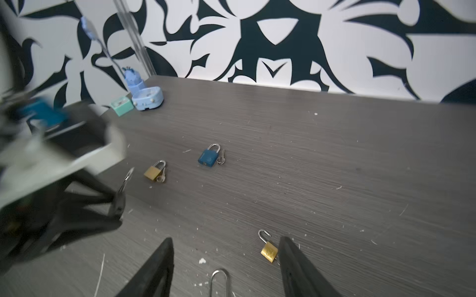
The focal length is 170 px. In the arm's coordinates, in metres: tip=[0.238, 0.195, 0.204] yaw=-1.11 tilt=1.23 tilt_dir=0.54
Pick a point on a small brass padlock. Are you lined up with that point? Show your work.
Small brass padlock: at (270, 250)
Spot straight below the gripper: (252, 288)
Offset right in the image ≈ 0.032 m
Offset up in the image ≈ 0.041 m
Image right, in the arm's axes = (cos(yaw), sin(yaw)) = (cos(-1.11), sin(-1.11)) = (0.445, -0.896)
Image up, in the arm's axes = (-sin(yaw), cos(yaw)) = (0.896, 0.445)
Move = offset right × image right + offset up × image up = 0.032 × (0.445, -0.896) + 0.041 × (0.896, 0.445) = (0.051, -0.010) m
Goal = tip + move = (0.238, 0.195) + (0.051, -0.010) = (0.289, 0.185) m
Distance to move = √(0.051² + (-0.010)²) = 0.052 m
Lined up (within 0.02 m)? 0.052 ≥ 0.02, so no
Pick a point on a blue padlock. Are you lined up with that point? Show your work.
Blue padlock: at (207, 159)
Spot straight below the gripper: (252, 288)
Offset right in the image ≈ -0.078 m
Offset up in the image ≈ 0.216 m
Image right, in the arm's axes = (cos(yaw), sin(yaw)) = (cos(-1.11), sin(-1.11)) = (0.445, -0.896)
Image up, in the arm's axes = (-sin(yaw), cos(yaw)) = (0.896, 0.445)
Move = offset right × image right + offset up × image up = -0.078 × (0.445, -0.896) + 0.216 × (0.896, 0.445) = (0.159, 0.166) m
Goal = tip + move = (0.238, 0.195) + (0.159, 0.166) = (0.397, 0.361) m
Distance to move = √(0.159² + 0.166²) = 0.230 m
Lined up (within 0.02 m)? 0.230 ≥ 0.02, so no
